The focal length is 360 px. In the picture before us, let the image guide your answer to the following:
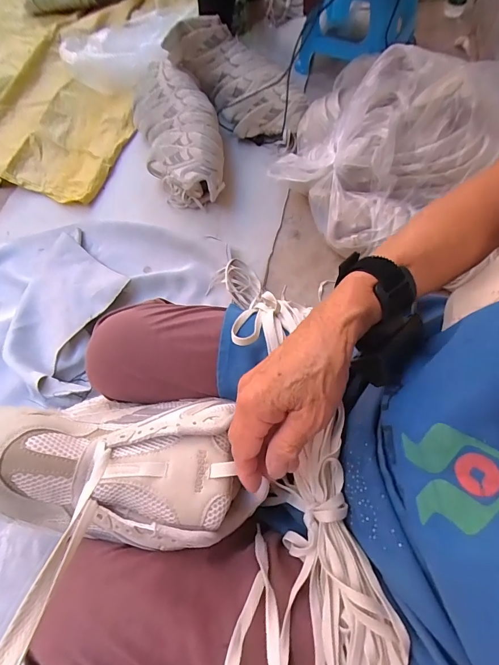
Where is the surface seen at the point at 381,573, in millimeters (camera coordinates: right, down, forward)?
(99, 182, 274)

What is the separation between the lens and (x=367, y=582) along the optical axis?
0.897 ft

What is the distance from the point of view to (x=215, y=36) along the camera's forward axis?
3.487ft

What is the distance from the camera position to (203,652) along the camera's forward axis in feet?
0.827

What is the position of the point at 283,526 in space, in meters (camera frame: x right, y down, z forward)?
(0.032, 0.178, 0.334)

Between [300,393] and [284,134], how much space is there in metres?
1.040

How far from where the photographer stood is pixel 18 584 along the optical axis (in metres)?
0.446

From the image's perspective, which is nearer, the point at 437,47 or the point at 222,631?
the point at 222,631

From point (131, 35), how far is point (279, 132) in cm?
71.3

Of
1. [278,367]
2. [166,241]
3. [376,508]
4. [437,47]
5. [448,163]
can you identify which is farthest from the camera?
[437,47]

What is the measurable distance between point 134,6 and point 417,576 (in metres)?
2.129

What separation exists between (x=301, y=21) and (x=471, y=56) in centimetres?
64.3

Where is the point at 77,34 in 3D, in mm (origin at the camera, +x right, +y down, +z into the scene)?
(-634, -1100, 1340)

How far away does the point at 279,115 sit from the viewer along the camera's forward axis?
3.336 feet

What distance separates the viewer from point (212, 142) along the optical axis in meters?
0.929

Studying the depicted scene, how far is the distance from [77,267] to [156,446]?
2.380 feet

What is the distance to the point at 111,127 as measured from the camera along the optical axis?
1147mm

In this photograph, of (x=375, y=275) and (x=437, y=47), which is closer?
(x=375, y=275)

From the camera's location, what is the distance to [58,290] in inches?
32.69

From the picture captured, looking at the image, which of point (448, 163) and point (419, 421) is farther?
point (448, 163)

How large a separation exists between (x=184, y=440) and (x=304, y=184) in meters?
0.786

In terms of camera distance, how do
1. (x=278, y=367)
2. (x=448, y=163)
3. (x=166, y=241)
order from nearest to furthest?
(x=278, y=367)
(x=448, y=163)
(x=166, y=241)

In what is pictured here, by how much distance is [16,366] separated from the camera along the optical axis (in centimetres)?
72.8
